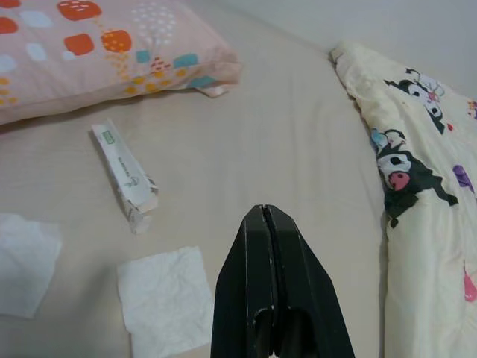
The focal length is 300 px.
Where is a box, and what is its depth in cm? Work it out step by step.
Location: (123, 174)
Endpoints: (112, 180), (142, 168)
Apparent size = √((142 − 112)² + (180 − 168)²) = 32 px
Real size ≈ 3.7 cm
Depth = focal length × real size ÷ apparent size = 300 × 3.7 ÷ 32 = 34.7 cm
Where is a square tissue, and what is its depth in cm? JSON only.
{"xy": [165, 300], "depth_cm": 32.2}
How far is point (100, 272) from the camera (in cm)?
31.8
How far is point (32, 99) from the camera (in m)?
0.339
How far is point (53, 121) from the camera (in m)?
0.400
